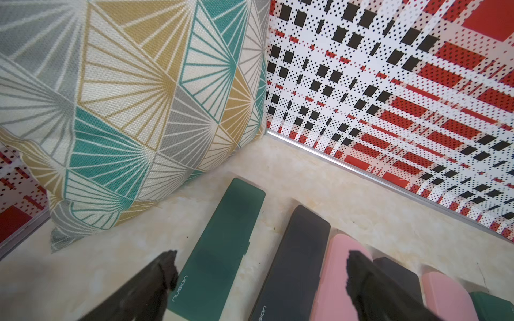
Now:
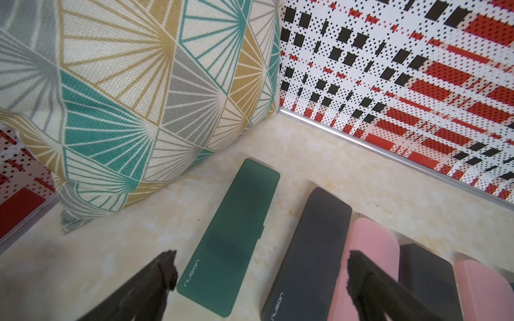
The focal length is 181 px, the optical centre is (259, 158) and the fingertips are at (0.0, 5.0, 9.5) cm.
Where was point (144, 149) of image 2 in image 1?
[141, 172]
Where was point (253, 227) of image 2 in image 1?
[239, 243]
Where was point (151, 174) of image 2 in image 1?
[145, 194]
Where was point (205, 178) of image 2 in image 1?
[195, 197]
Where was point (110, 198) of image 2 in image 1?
[103, 216]
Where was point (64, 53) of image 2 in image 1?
[82, 93]
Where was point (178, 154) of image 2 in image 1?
[172, 175]
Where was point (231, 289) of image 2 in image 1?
[217, 302]
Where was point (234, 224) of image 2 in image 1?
[222, 240]
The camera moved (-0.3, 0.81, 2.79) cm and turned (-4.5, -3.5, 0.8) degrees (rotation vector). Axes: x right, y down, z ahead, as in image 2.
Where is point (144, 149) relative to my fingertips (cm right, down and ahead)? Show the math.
Same point in image 1: (141, 172)
Lens distortion: small
With the camera's turn undone = (141, 172) rotated by (4.5, 3.5, -0.8) degrees = (157, 159)
Shift in x = 157 − 144 = 13 px
Pixels from centre = 157 − 259 = -102 px
Depth = (focal length × move right − pixels from centre × move ahead) ÷ shift = (181 × (-0.3) − (-102) × 2.79) ÷ 13 = (-54.3 − (-284.58)) ÷ 13 = 230.28 ÷ 13 = 17.7 cm
Right of the camera = (x − centre x) × depth ÷ focal length = (144 − 259) × 17.7 ÷ 181 = -11.2 cm
Down from the camera = (y − centre y) × depth ÷ focal length = (149 − 158) × 17.7 ÷ 181 = -0.9 cm
From the fingertips = (right, down, depth) − fingertips = (-11.2, -0.9, 17.7) − (0.0, 5.0, 9.5) = (-11.2, -5.9, 8.2) cm
Would closing now pinch that exact spot? no
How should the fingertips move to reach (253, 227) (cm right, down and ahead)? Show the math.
Same point in image 1: (239, 243)
Lens distortion: small
With the camera's turn undone = (239, 243) rotated by (4.5, 3.5, -0.8) degrees = (252, 226)
Shift in x = 252 − 253 = -1 px, too small to triangulate
Depth ≈ 25.4 cm
Right of the camera ≈ -0.9 cm
Down from the camera ≈ 9.1 cm
From the fingertips = (right, down, depth) − fingertips = (-0.9, 9.1, 25.4) − (0.0, 5.0, 9.5) = (-0.9, 4.1, 15.9) cm
Would closing now pinch that exact spot? no
